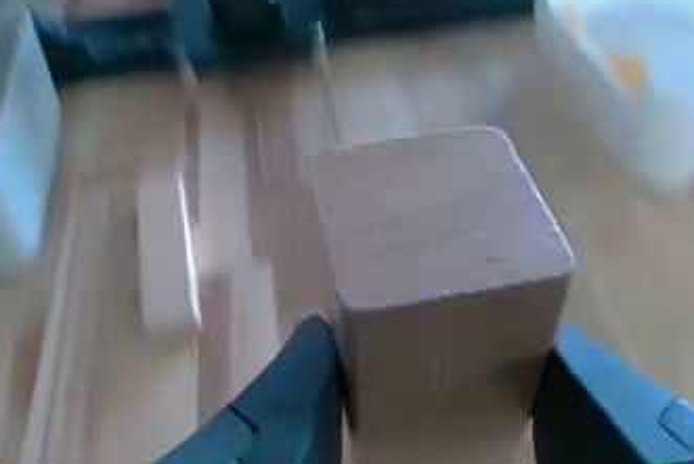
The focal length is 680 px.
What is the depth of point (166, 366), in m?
0.365
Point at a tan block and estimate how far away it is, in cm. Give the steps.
Position in the image: (451, 261)
Edge pixels: (341, 332), (564, 295)
Size in pixels = √((564 - 341)² + (332 - 295)²) = 226 px
Real size ≈ 2.8 cm
Depth = focal length × real size / size in pixels = 680 × 2.8 / 226 = 8.4 cm
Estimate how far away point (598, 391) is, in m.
0.078
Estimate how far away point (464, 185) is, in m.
0.092
